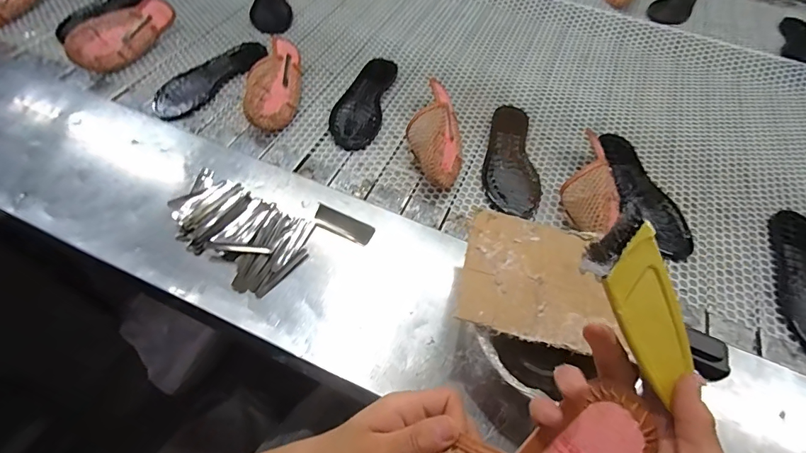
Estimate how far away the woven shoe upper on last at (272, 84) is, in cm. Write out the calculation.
Edge pixels: (283, 37), (264, 132)
Actual size ≈ 18.2 cm
Apparent size = sqrt((283 - 264)^2 + (132 - 37)^2) = 97 px
Focal length ≈ 400 px
Depth = focal length * actual size / apparent size = 400 * 18.2 / 97 = 75.1 cm
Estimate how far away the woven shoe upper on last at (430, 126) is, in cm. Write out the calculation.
Edge pixels: (429, 79), (455, 182)
Actual size ≈ 18.5 cm
Apparent size = sqrt((455 - 429)^2 + (182 - 79)^2) = 106 px
Depth = focal length * actual size / apparent size = 400 * 18.5 / 106 = 69.8 cm
